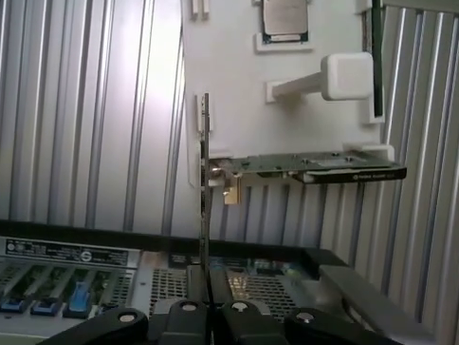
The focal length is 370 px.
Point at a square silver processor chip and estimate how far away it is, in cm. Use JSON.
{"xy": [284, 5], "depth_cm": 35.9}
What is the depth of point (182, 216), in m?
0.382
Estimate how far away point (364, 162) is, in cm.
31.9
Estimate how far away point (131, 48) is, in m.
0.376
